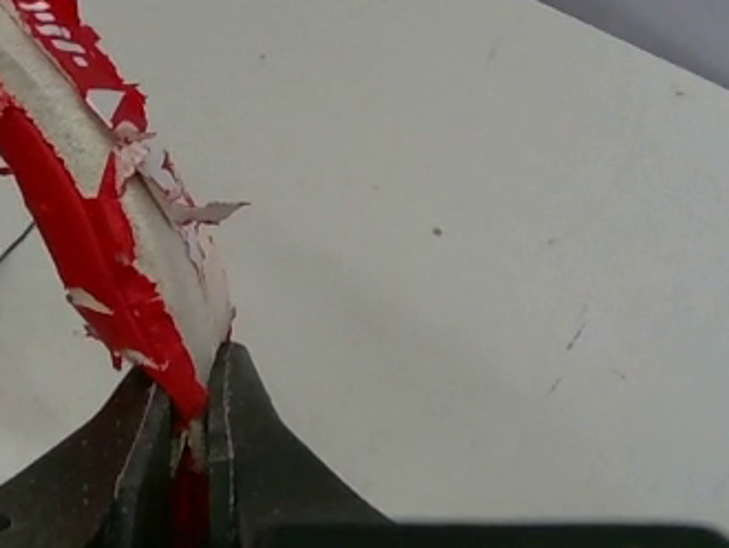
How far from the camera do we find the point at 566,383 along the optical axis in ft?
1.792

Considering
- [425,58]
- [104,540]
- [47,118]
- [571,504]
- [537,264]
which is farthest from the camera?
[425,58]

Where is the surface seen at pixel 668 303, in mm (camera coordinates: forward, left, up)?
(571, -187, -18)

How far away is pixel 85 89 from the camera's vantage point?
0.110 m

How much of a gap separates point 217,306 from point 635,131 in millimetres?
560

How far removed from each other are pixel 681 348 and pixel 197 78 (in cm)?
39.6

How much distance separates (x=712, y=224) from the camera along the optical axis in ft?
1.964

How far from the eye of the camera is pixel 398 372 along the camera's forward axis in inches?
21.71

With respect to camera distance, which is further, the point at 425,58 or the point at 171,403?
the point at 425,58

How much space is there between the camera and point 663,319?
566 millimetres

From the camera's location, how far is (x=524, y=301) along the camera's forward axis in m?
0.573

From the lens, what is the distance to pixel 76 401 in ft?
1.781

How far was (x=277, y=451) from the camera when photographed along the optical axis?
0.095 m

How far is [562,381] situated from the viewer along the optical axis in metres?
0.547

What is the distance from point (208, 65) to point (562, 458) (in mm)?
393

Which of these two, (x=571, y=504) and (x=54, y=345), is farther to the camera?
(x=54, y=345)

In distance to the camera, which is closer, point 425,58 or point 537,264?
point 537,264

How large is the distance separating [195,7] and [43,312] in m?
0.294

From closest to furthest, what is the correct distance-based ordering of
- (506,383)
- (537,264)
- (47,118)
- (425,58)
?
(47,118) → (506,383) → (537,264) → (425,58)

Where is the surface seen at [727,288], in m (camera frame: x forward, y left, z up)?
(0.575, -0.224, -0.009)

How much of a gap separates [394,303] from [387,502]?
0.130 m

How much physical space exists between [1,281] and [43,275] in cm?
3.1

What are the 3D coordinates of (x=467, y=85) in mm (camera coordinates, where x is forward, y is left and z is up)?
(659, -74, 141)
